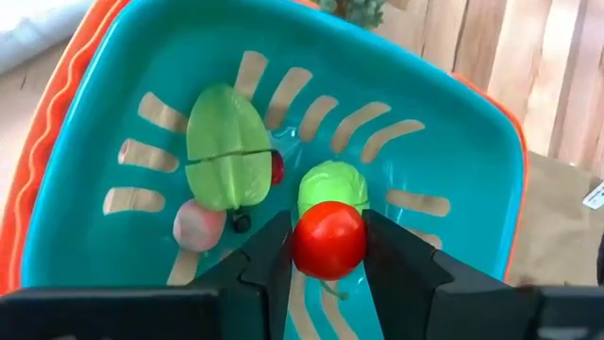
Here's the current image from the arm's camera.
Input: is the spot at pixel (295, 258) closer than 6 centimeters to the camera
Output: no
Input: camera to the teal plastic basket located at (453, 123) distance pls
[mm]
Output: 176 millimeters
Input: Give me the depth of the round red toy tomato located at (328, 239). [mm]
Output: 93 millimeters
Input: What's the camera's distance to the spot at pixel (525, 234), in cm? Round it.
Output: 29 centimeters
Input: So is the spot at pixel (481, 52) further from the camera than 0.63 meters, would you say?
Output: no
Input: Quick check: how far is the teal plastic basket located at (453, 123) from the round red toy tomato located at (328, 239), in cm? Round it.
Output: 12 centimeters
